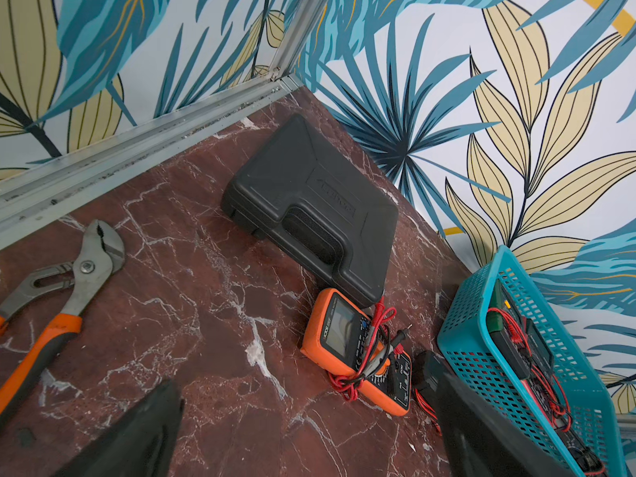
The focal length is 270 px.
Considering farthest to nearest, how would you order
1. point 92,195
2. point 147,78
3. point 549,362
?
point 549,362 → point 147,78 → point 92,195

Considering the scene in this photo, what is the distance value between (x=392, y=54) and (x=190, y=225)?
0.463 meters

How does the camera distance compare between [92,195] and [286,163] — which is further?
[286,163]

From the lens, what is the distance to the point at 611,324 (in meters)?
0.614

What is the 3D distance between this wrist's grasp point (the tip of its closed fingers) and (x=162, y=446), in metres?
0.049

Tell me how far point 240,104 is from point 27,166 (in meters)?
0.286

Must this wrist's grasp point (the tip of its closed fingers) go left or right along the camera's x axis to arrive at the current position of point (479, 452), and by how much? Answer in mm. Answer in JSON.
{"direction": "right", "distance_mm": 47}

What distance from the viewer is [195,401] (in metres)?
0.244

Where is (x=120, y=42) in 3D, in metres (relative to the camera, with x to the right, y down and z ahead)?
(-0.199, -0.185, 0.261)

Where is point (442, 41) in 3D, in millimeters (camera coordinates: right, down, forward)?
(211, -314, 461)

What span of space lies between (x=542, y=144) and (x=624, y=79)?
114 mm

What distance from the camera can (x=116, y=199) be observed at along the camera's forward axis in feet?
0.895

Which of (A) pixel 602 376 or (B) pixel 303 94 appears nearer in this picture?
(B) pixel 303 94

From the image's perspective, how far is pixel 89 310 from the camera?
0.226 m

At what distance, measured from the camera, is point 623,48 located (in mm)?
385

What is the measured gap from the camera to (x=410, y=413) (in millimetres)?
382

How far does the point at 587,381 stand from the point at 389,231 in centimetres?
52.0

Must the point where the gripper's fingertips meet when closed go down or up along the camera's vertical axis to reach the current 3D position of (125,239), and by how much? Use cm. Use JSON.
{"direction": "up", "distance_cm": 4.9}

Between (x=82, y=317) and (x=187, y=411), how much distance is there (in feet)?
0.390

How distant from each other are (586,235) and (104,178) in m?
0.803

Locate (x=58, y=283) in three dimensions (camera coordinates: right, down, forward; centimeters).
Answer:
(-21.6, 3.5, 21.5)

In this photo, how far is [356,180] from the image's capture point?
41.7cm

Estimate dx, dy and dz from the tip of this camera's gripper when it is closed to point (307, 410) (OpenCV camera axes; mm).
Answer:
(-9, 130, 204)

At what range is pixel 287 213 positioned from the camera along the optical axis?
0.334 metres

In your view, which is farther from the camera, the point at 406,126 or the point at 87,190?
the point at 406,126

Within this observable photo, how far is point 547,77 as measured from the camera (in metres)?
0.433

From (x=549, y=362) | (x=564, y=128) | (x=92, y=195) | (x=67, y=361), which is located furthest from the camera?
(x=549, y=362)
